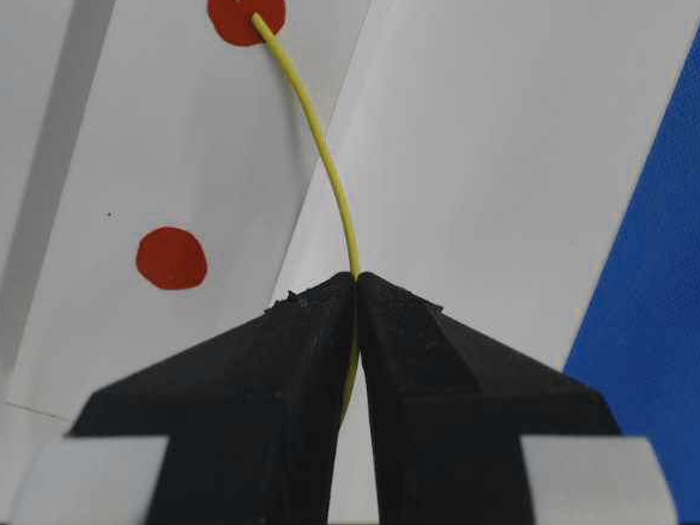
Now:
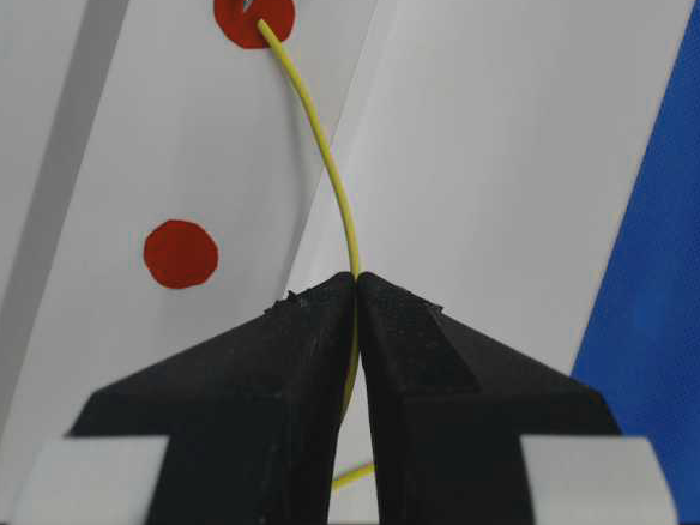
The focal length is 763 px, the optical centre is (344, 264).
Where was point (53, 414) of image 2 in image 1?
[112, 177]
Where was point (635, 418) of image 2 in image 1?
[699, 229]
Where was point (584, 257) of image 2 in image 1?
[659, 49]
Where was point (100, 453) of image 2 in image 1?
on the gripper
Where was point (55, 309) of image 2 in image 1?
[115, 64]
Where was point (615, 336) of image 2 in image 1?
[684, 140]
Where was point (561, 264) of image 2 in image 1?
[635, 55]
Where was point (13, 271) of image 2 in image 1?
[69, 34]
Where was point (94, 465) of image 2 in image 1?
on the gripper
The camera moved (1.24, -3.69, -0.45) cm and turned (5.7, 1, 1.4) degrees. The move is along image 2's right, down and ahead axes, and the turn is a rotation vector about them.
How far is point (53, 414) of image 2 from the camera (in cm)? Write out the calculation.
Same point in image 1: (112, 177)
Lens distortion: small
Corrected for the turn = (112, 177) rotated by (-5.7, -1, -1.4) degrees = (98, 259)
Disparity in y = 259 - 414 = -155 px
Pixels from centre = 259 - 264 = -5 px
Depth = (focal length × move down - pixels from centre × move ahead) / disparity = (763 × (-3.69) - (-5) × (-0.45)) / (-155) = (-2815.47 - 2.25) / (-155) = -2817.72 / (-155) = 18.2 cm
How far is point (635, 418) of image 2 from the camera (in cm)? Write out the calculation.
Same point in image 1: (699, 229)
Lens distortion: small
Corrected for the turn = (699, 229) rotated by (-5.7, -1, -1.4) degrees = (683, 297)
Disparity in y = 297 - 418 = -121 px
Pixels from centre = 297 - 264 = 33 px
Depth = (focal length × move down - pixels from centre × move ahead) / disparity = (763 × (-3.69) - 33 × (-0.45)) / (-121) = (-2815.47 - (-14.85)) / (-121) = -2800.62 / (-121) = 23.1 cm
